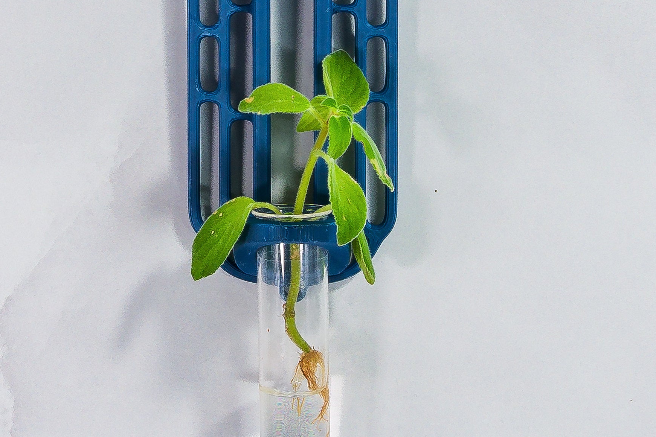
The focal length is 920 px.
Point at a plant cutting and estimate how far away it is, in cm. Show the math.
Location: (341, 191)
Edges: (295, 387), (335, 52)
Size in pixels = sqrt((335 - 295)^2 + (387 - 52)^2) = 337 px
Real size ≈ 11.1 cm
Distance = focal length * real size / size in pixels = 920 * 11.1 / 337 = 30.3 cm
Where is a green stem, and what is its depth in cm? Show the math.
Location: (296, 248)
Edges: (298, 348), (327, 122)
Size in pixels = sqrt((327 - 298)^2 + (348 - 122)^2) = 228 px
Real size ≈ 7.6 cm
Distance = focal length * real size / size in pixels = 920 * 7.6 / 228 = 30.7 cm
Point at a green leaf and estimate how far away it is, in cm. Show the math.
Location: (345, 202)
Edges: (331, 157), (353, 239)
Size in pixels = sqrt((353 - 331)^2 + (239 - 157)^2) = 85 px
Real size ≈ 2.7 cm
Distance = focal length * real size / size in pixels = 920 * 2.7 / 85 = 29.2 cm
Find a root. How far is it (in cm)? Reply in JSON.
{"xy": [313, 379], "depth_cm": 31.0}
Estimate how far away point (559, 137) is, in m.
0.33
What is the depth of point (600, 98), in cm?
33.1
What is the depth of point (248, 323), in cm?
34.0
